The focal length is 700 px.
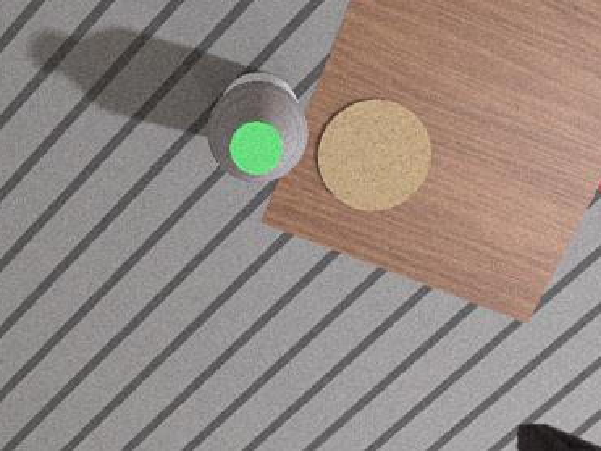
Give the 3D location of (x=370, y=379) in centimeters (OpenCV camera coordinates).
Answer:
(6.5, 14.2, 66.2)

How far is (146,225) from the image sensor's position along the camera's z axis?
61.3 centimetres

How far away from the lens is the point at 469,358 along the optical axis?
661 mm

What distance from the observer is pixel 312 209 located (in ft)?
2.020

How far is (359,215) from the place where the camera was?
0.619 meters

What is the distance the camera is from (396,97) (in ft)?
1.947

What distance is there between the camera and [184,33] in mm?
571

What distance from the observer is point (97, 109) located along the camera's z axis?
584 millimetres

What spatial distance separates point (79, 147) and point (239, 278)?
0.598 feet

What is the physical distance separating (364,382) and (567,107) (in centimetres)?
30.2

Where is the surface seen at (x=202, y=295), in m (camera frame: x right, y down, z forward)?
(-0.089, 0.063, 0.633)

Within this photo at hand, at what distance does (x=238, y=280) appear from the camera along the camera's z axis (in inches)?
24.83
